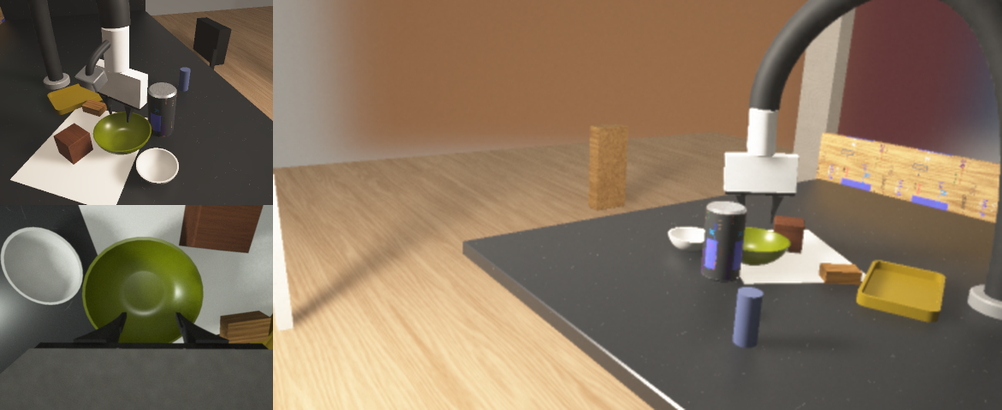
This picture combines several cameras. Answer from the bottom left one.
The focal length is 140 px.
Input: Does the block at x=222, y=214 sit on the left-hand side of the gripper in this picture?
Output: No
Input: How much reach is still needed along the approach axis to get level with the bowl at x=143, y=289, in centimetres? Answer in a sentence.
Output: In the pointing direction, the distance still to close between the jaws and the bowl at x=143, y=289 is 6.8 cm.
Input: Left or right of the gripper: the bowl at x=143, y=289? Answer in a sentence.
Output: Relative to my fingers, the bowl at x=143, y=289 is on my left.
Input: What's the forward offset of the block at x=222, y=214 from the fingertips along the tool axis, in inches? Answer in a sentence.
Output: For the fingertips to be even with the block at x=222, y=214, the arm must advance 0.8 in.
